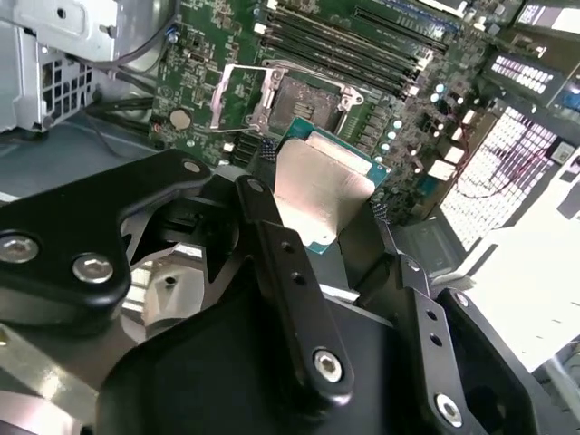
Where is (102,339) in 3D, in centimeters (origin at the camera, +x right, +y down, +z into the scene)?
(-3.3, 2.2, 6.4)

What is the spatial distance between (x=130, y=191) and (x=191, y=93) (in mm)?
296

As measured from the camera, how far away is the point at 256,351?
0.067 meters

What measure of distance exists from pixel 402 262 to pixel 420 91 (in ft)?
0.907

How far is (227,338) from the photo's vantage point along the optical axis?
66 mm

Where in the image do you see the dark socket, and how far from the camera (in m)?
(304,104), 0.351 m

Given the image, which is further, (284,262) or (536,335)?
(536,335)

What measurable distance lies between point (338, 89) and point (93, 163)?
0.236 m

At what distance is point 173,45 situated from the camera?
12.88 inches

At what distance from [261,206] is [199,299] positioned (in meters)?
0.367

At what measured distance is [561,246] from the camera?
0.467 metres

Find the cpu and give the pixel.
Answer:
(317, 195)

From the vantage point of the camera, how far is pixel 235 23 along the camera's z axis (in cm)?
31.6

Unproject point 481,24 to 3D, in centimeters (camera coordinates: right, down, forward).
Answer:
(13.7, -13.5, 25.2)

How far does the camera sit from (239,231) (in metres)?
0.098

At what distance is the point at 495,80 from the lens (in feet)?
1.016

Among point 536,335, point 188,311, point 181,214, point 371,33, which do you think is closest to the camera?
point 181,214

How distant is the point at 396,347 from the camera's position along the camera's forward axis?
85 millimetres

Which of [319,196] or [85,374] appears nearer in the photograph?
[85,374]
